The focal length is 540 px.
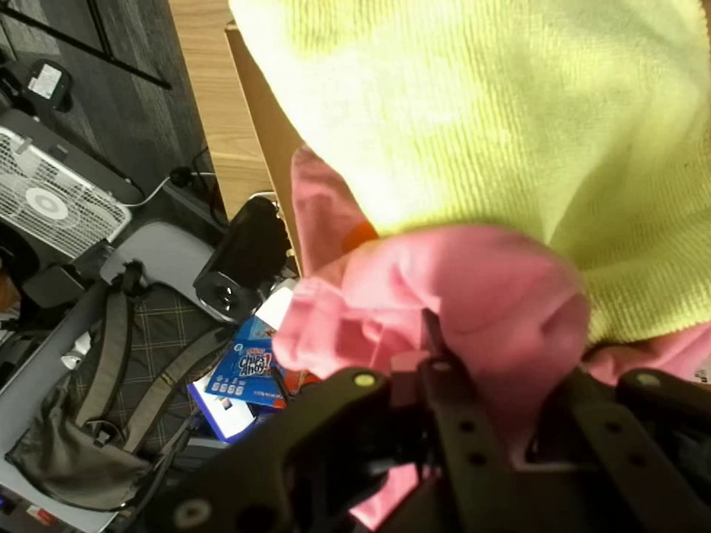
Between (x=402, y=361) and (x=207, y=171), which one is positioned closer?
(x=402, y=361)

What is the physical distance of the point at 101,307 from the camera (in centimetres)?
147.0

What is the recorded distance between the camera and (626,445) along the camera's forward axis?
91mm

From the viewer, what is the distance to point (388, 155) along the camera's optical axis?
0.153 m

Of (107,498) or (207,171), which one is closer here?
(107,498)

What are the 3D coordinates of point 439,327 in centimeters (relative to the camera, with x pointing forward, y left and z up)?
(14.1, -2.2, -1.6)

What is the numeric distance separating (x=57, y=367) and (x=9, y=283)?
1.373m

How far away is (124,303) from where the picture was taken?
1.436 m

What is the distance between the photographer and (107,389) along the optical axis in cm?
142.1

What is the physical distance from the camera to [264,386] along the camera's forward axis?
84.4 cm

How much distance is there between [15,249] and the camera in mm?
2479

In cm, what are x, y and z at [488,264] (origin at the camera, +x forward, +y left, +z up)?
(13.5, -3.3, 0.0)

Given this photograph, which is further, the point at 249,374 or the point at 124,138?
the point at 124,138

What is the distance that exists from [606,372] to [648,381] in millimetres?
36

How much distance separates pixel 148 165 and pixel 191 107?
0.344 meters

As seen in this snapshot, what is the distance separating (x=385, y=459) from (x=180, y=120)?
6.062 ft

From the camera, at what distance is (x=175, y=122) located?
181.1cm
